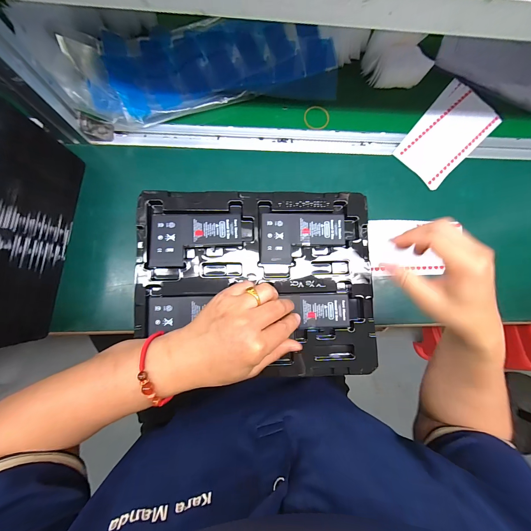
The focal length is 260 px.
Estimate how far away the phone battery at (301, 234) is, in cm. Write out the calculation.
Edge pixels: (260, 238), (345, 238)
True size ≈ 10.4 cm
Size in pixels = 345 - 260 = 85 px
Depth = focal length · true size / size in pixels = 260 · 10.4 / 85 = 31.8 cm
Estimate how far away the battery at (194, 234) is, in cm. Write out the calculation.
Edge pixels: (147, 241), (242, 241)
True size ≈ 11.1 cm
Size in pixels = 242 - 147 = 95 px
Depth = focal length · true size / size in pixels = 260 · 11.1 / 95 = 30.4 cm
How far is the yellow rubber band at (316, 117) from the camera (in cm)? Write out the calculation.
Edge pixels: (303, 117), (329, 117)
True size ≈ 4.8 cm
Size in pixels = 329 - 303 = 26 px
Depth = focal length · true size / size in pixels = 260 · 4.8 / 26 = 48.0 cm
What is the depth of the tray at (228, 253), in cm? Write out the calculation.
Edge pixels: (135, 283), (372, 283)
True size ≈ 28.0 cm
Size in pixels = 372 - 135 = 237 px
Depth = focal length · true size / size in pixels = 260 · 28.0 / 237 = 30.7 cm
